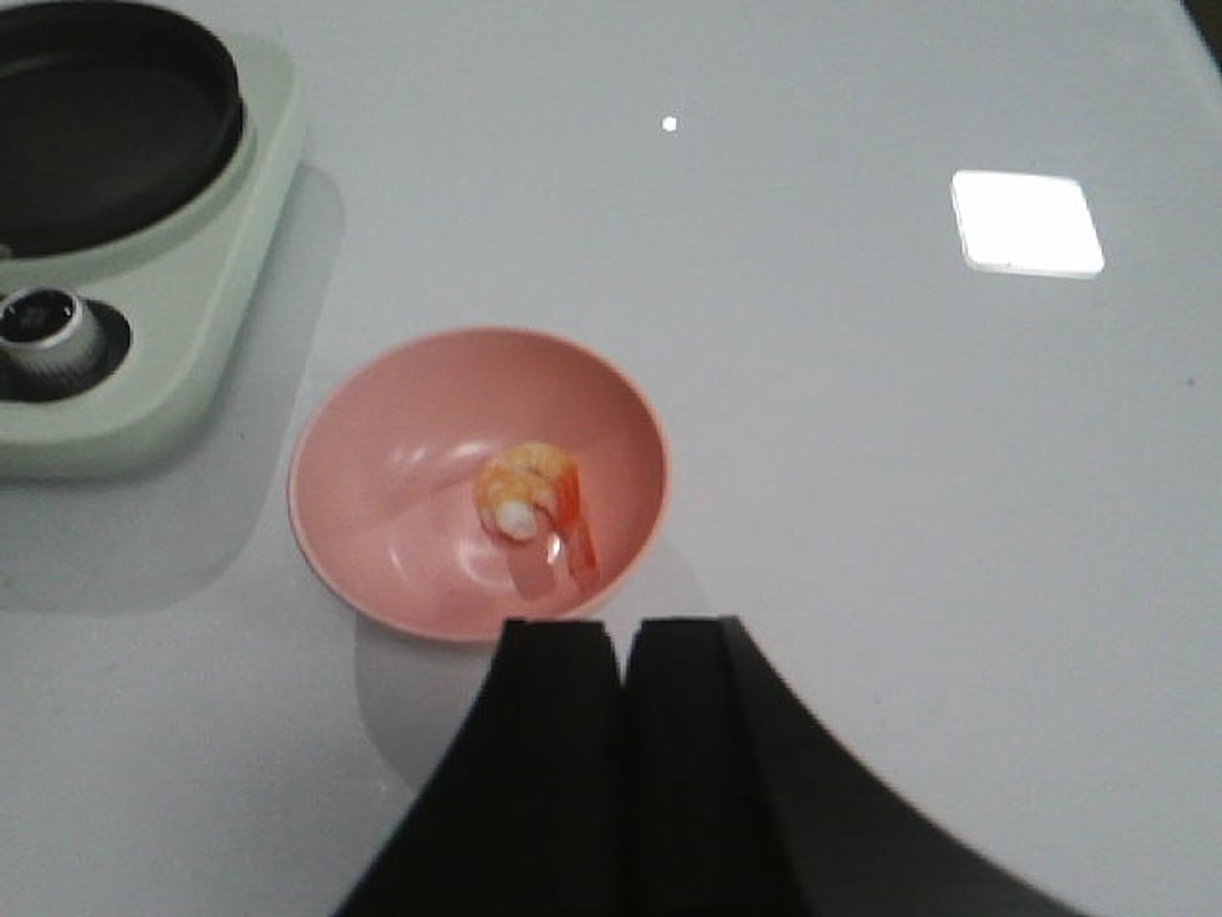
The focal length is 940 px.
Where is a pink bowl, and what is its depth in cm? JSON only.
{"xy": [392, 453], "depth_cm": 37.1}
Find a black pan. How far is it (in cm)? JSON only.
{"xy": [121, 104], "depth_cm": 44.1}
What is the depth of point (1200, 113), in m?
0.567
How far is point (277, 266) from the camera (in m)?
0.462
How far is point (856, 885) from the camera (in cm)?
7.0
